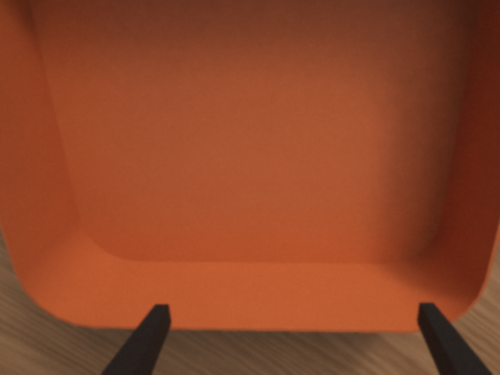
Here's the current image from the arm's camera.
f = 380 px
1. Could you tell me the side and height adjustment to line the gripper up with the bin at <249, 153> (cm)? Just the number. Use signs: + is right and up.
-3.0, 0.1
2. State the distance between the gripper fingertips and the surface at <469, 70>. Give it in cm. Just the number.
21.1
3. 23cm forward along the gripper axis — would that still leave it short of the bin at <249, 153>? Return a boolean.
false
